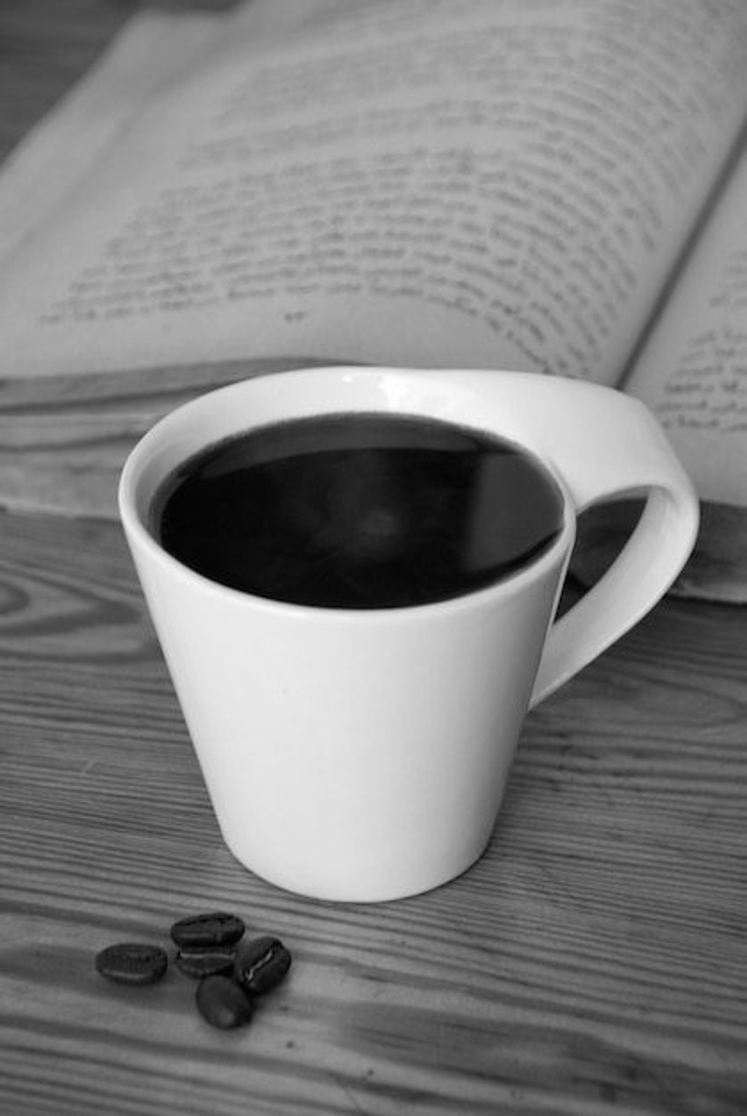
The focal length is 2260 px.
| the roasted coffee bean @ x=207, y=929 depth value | 0.378 m |
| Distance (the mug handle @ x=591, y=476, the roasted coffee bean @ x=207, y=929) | 0.099 m |
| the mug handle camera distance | 0.377 m |
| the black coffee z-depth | 0.376 m |
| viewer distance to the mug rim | 0.395 m |
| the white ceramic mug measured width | 0.079 m |
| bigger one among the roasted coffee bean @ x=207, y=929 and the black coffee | the black coffee |
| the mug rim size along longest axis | 0.074 m |
